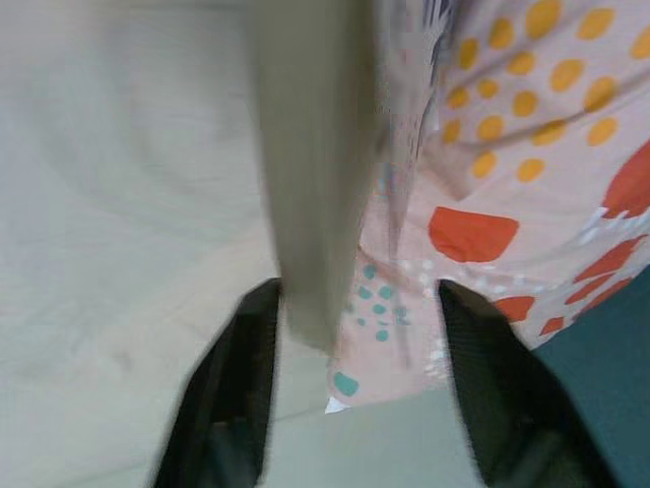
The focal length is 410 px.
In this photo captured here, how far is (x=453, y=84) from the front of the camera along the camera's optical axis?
219 millimetres

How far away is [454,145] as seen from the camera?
24.1cm

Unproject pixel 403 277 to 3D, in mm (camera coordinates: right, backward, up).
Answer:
(62, -330, -31)

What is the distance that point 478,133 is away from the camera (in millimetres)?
232

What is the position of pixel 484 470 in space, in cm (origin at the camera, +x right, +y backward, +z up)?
(3.1, -8.1, -4.6)

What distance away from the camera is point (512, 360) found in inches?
3.08

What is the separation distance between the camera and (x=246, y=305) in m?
0.091

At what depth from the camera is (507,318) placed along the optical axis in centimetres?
9.0

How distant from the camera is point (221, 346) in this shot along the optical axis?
0.080m

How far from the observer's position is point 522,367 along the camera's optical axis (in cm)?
7.7

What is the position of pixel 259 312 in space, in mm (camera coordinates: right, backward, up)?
(-14, -88, -16)

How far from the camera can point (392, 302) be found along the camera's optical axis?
35.6 centimetres
